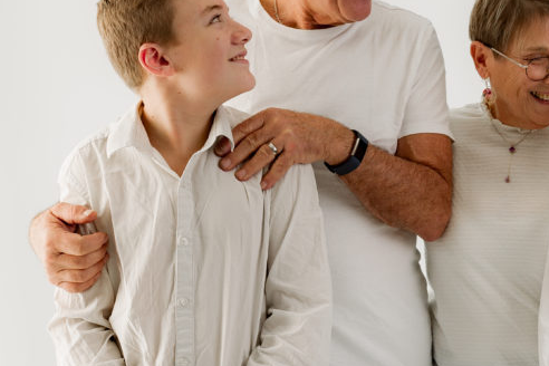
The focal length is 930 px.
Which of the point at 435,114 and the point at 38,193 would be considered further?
the point at 38,193

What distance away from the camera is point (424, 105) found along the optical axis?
1.88m

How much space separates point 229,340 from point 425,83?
0.69 metres

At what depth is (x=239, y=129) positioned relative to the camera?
165 cm

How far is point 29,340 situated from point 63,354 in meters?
1.54

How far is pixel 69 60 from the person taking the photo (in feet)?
9.89

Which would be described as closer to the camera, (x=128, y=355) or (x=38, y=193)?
(x=128, y=355)

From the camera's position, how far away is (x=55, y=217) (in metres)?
1.61

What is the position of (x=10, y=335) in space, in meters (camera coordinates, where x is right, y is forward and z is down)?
(-0.83, 3.06, 0.49)

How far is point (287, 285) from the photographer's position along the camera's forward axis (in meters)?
1.62

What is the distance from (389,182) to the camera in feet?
5.73

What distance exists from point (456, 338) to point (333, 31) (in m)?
0.67

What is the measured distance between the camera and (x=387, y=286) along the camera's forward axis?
72.3 inches

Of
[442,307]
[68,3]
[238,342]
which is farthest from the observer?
[68,3]

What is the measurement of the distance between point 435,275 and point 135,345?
643 mm

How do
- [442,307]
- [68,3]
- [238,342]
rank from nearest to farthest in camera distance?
[238,342] < [442,307] < [68,3]

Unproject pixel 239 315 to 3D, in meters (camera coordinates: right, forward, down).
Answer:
(-0.06, 1.59, 0.22)

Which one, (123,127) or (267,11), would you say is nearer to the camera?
(123,127)

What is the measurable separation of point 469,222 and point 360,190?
0.24 metres

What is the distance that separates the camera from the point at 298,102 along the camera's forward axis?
1.87 m

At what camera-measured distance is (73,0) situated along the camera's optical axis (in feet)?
9.84

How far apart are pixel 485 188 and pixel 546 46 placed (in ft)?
1.01

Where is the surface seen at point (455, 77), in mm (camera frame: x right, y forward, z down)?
(579, 2935, -338)
